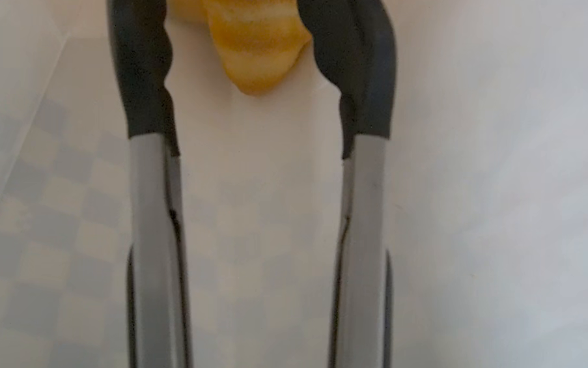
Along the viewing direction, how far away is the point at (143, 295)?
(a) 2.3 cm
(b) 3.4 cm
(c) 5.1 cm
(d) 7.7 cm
d
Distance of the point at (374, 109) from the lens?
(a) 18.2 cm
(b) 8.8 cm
b
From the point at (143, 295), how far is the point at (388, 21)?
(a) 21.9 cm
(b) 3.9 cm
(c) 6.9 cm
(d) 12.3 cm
c
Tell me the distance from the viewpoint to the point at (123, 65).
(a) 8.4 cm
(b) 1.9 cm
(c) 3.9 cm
a
